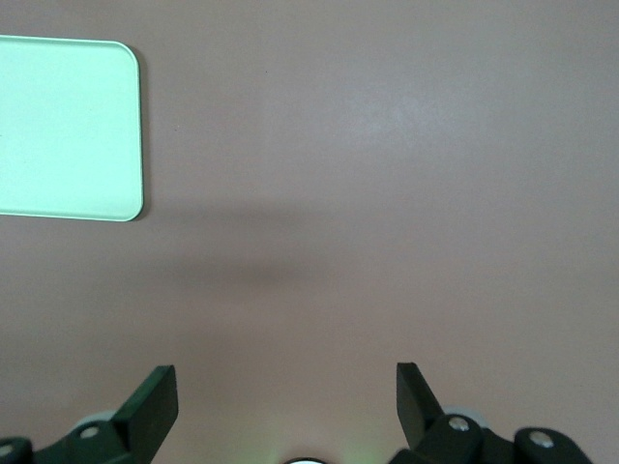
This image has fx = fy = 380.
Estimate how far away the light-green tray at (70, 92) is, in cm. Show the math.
Actual size ≈ 26.7 cm
Opposite edges: (71, 40), (71, 217)
Size in pixels = 217 - 40 = 177 px
Distance from the camera = focal length * actual size / size in pixels = 380 * 26.7 / 177 = 57.3 cm
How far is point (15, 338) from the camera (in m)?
0.650
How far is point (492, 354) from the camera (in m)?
0.619
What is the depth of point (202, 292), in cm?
61.8
